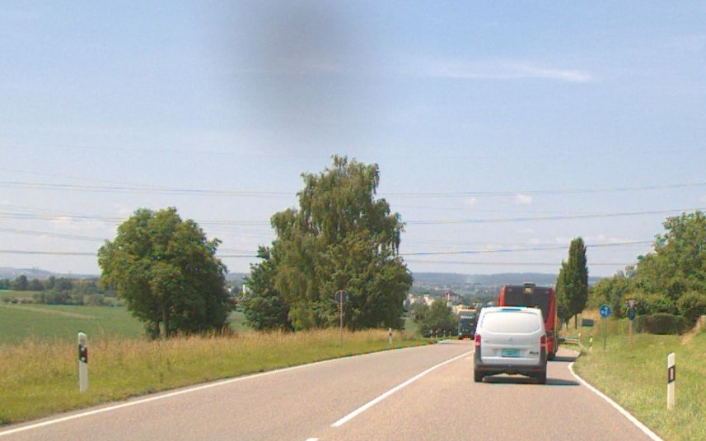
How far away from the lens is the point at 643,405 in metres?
23.1

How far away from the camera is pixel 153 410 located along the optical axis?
2115cm

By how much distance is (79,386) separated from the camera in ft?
84.2

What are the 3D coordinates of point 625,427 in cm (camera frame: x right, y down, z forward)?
(398, 289, 1915)

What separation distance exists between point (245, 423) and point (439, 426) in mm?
2715

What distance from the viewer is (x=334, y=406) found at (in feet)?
75.2

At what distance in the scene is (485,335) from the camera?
32.6 m

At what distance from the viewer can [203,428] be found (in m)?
18.1

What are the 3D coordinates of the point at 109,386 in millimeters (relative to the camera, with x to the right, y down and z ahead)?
(-4498, 2957, 25486)

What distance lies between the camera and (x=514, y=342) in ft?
107

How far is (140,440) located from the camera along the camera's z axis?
16.1 m

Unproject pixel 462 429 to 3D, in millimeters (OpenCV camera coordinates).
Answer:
(1532, 2798, 18629)

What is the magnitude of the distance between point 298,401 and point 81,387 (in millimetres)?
3706

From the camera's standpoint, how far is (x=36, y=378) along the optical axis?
26.1 m
